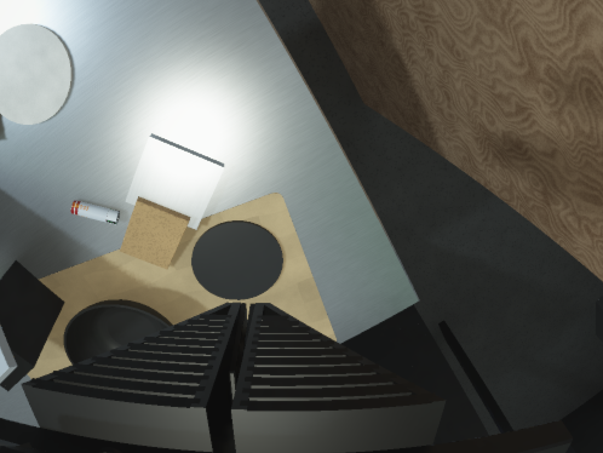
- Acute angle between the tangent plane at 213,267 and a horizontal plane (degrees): 0
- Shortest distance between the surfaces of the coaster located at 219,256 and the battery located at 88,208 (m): 0.084
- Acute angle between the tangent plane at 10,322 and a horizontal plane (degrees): 90
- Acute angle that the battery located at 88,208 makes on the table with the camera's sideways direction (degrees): 18
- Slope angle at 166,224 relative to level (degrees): 13
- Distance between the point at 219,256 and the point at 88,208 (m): 0.146
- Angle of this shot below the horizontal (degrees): 61
